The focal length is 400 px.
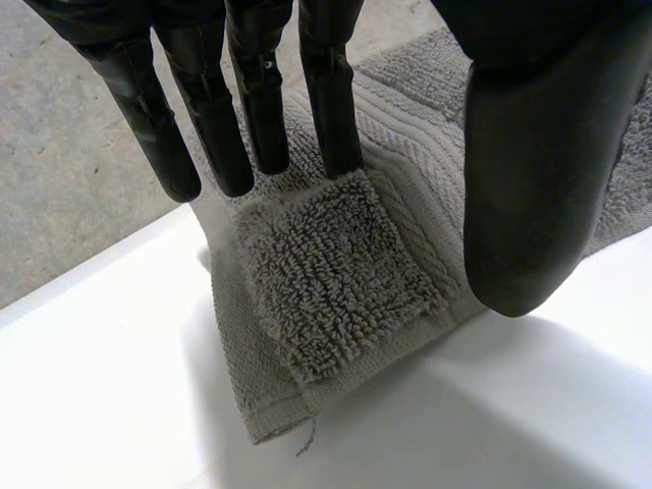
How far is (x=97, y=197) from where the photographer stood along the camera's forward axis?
0.560 m

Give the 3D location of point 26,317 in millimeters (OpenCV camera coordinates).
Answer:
(-332, 77, 439)

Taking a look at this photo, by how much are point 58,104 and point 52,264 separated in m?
0.215

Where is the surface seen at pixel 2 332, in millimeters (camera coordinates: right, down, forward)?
(-349, 91, 427)

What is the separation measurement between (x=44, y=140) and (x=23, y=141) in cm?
2.2

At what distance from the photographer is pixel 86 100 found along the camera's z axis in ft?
1.753

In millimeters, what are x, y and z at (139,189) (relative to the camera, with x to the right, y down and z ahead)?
(-275, -85, 583)

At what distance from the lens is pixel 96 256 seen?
0.563m

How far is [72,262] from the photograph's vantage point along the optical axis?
558mm

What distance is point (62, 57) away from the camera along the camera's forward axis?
515mm

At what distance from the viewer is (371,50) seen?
28.43 inches

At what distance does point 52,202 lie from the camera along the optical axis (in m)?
0.536

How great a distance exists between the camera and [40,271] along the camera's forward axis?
543mm

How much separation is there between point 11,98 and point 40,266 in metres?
0.218

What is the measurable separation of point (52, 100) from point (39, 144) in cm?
6.0

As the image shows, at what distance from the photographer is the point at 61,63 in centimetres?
51.5

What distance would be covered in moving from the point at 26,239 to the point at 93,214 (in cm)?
8.6

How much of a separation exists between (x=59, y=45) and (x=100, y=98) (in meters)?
0.074
